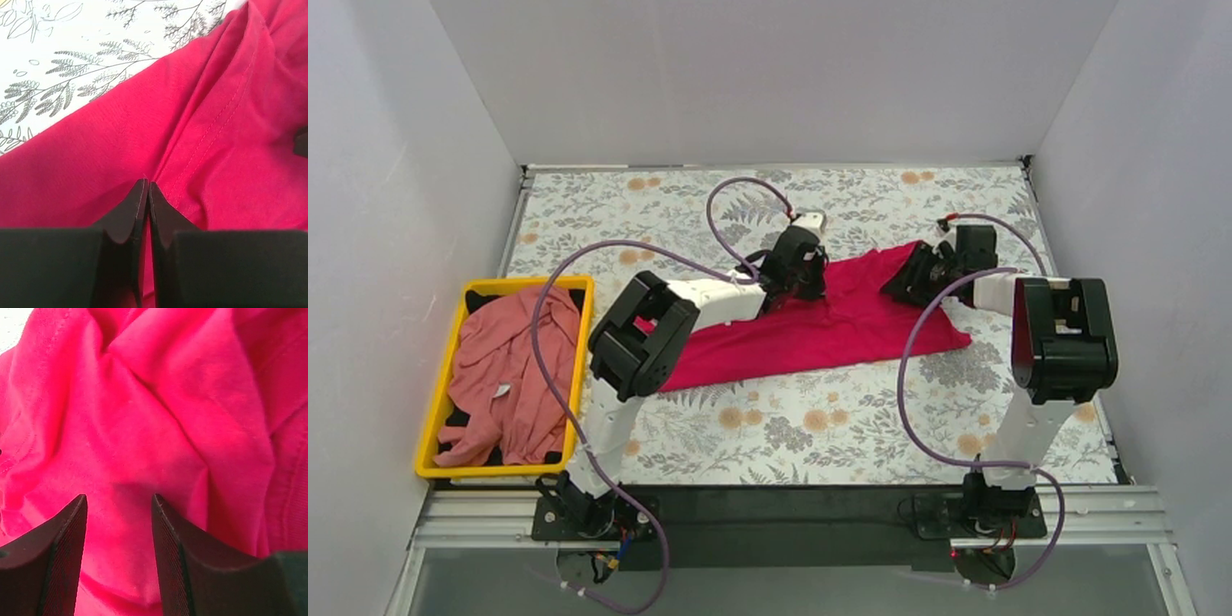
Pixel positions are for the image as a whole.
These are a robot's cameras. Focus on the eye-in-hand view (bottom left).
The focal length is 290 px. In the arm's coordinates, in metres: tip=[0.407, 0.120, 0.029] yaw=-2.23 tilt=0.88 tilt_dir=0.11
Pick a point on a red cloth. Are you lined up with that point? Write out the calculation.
Red cloth: at (129, 415)
Spot straight below the gripper: (123, 498)
Gap right in the image ≈ 0.003 m
Gap up in the image ≈ 0.043 m
Image right, in the arm's axes = (cos(yaw), sin(yaw)) = (cos(-2.23), sin(-2.23)) = (-0.612, -0.790)
Image up, in the arm's axes = (-sin(yaw), cos(yaw)) = (0.790, -0.612)
Move = gap right · image right + gap up · image up = 0.003 · (-0.612, -0.790) + 0.043 · (0.790, -0.612) = (0.032, -0.029) m
Target = tip + move = (0.407, 0.120) + (0.032, -0.029) = (0.439, 0.091) m
Length of the move = √(0.032² + (-0.029)²) = 0.043 m
Lined up (within 0.02 m)? 0.043 ≥ 0.02, so no
